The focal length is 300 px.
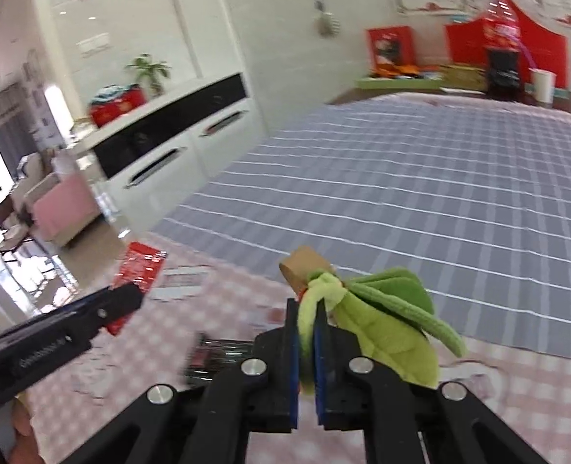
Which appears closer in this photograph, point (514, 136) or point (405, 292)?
point (405, 292)

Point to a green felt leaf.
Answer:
(386, 320)

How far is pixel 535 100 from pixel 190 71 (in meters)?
1.669

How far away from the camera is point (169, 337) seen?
277mm

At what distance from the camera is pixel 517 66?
0.533 meters

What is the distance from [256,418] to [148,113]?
125.8 centimetres

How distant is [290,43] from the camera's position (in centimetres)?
119.5

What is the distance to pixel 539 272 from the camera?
0.206m

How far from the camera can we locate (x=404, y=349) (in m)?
0.110

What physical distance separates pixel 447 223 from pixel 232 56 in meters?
1.486

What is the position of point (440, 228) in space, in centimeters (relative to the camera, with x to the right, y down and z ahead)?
(16.8, -0.3, 29.5)

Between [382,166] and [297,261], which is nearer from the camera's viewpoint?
[297,261]

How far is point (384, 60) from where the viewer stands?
93.4 centimetres

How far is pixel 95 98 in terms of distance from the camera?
994mm

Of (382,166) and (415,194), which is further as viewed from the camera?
(382,166)

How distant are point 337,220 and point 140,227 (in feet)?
3.355

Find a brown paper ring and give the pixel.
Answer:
[303, 269]

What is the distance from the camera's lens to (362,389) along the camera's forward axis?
0.067 metres

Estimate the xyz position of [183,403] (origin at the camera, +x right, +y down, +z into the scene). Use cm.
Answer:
(-2.7, 4.4, 6.5)
